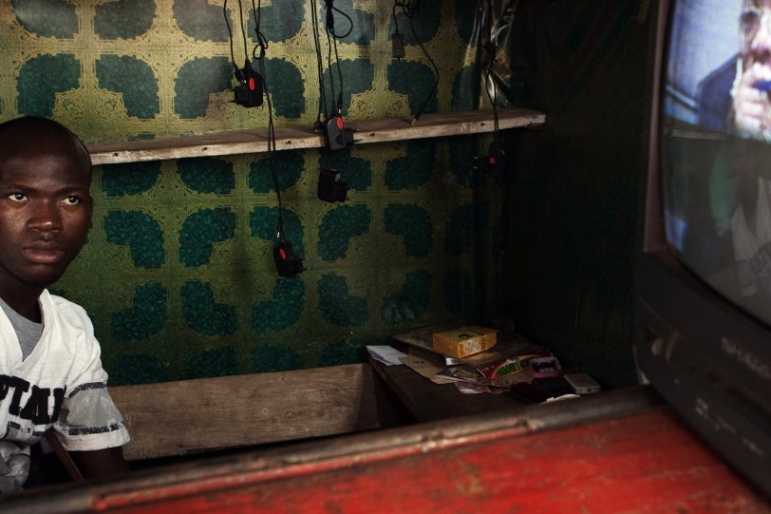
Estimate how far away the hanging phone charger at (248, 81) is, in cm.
304.7
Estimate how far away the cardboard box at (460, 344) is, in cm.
338.5
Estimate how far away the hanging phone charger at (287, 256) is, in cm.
318.8
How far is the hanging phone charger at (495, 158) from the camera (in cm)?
312.1
